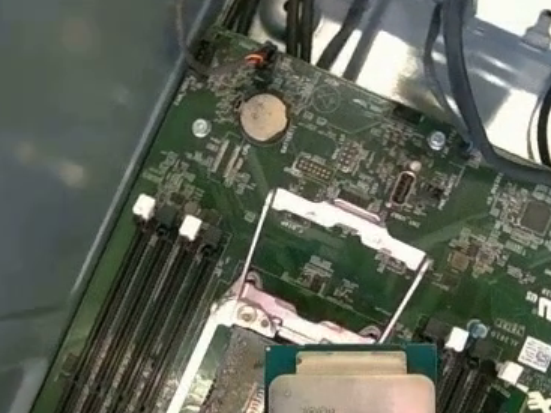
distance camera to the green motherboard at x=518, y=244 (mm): 245
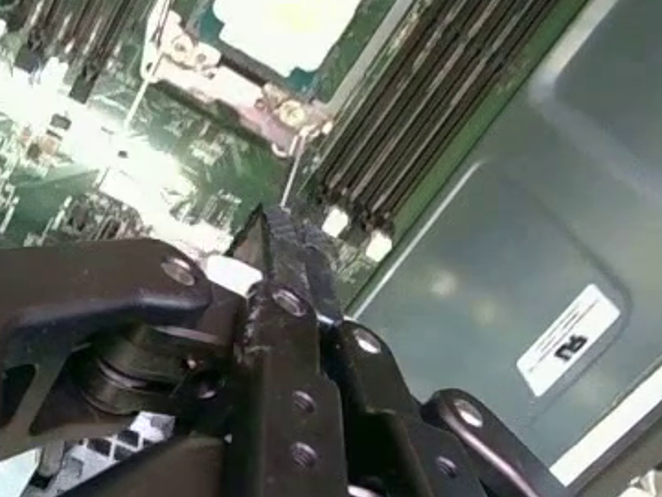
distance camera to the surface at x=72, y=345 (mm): 95
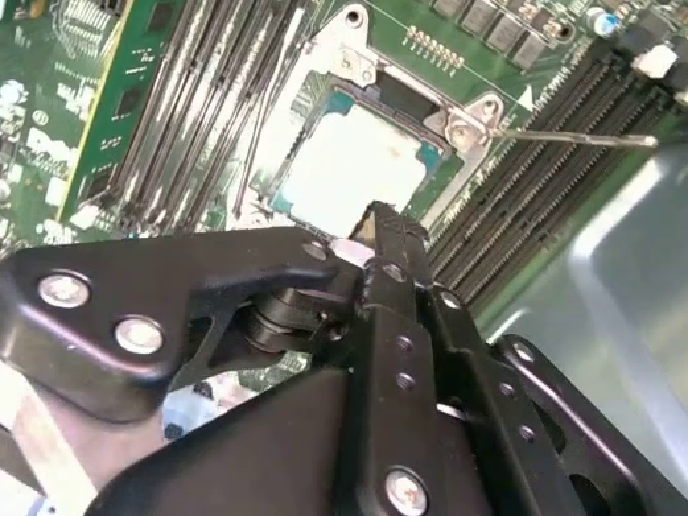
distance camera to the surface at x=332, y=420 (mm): 76
